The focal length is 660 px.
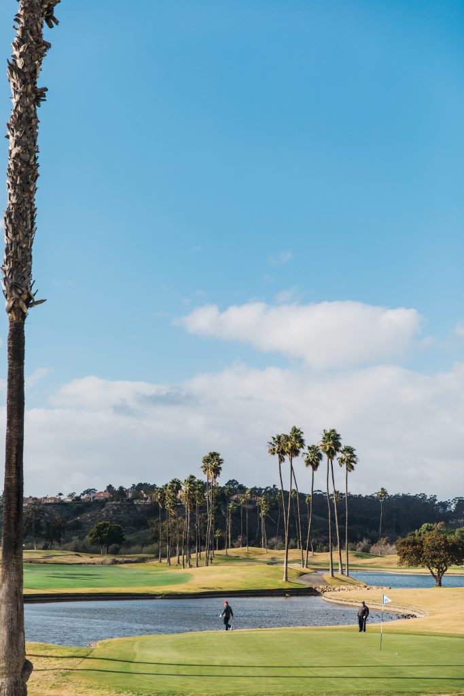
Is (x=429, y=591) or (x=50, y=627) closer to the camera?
(x=50, y=627)

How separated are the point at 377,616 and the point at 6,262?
51.2m

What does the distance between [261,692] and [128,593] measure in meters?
59.4

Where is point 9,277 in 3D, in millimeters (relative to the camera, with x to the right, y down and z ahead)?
(-6114, -1929, 17984)

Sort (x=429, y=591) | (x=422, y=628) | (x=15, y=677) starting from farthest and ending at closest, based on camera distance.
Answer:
(x=429, y=591) > (x=422, y=628) > (x=15, y=677)

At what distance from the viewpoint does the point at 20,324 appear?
1800 centimetres

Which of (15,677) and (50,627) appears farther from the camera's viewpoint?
(50,627)

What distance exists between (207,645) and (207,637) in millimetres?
3786

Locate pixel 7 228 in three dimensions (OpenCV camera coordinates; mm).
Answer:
(-6232, -3333, 18219)

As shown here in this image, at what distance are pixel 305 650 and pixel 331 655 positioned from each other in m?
1.91

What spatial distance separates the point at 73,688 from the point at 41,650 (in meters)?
8.54

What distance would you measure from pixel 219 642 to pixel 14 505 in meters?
20.5

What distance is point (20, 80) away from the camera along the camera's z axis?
728 inches

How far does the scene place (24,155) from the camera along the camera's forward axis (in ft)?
60.2

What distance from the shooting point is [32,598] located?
72062mm

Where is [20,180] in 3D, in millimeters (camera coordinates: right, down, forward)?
(-5902, -4663, 18250)

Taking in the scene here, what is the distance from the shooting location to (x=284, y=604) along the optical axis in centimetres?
6900

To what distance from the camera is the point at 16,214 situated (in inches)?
712

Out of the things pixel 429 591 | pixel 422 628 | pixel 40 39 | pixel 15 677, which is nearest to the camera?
pixel 15 677

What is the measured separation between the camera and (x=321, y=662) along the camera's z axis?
2616 cm

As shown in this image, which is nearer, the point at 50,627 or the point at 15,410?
the point at 15,410

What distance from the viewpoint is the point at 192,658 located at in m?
27.3

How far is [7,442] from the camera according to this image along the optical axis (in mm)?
17266
